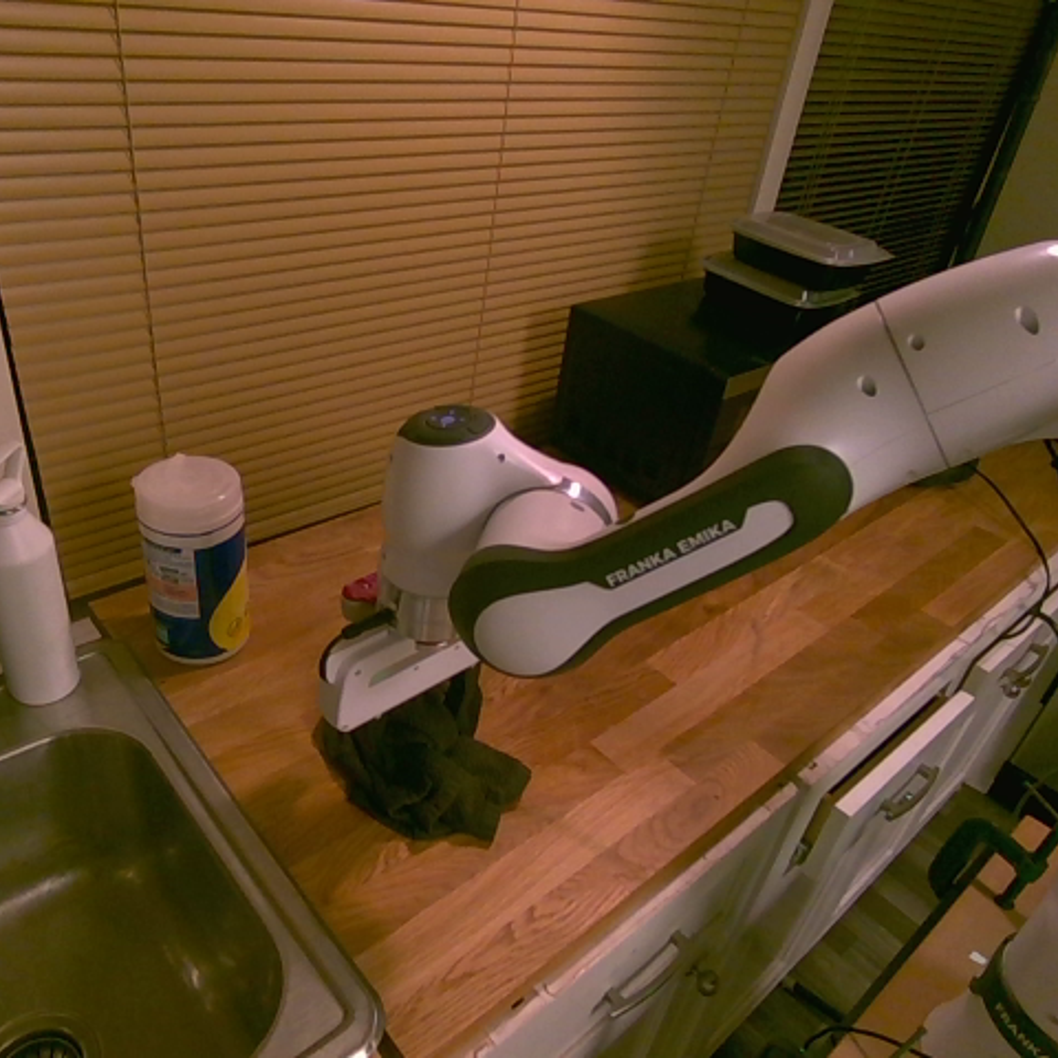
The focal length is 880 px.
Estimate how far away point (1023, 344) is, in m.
0.465
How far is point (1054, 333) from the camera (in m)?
0.460
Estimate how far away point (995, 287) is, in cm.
47.5
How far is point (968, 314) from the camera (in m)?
0.477
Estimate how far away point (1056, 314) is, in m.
0.459
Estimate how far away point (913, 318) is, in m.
0.493
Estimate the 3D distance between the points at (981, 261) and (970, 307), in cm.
3.8
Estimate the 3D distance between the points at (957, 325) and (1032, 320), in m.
0.034
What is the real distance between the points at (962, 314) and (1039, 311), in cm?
3.5
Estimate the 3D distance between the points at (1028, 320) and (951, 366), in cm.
4.1
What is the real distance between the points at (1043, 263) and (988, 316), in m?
0.039
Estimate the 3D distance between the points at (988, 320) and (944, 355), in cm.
2.7
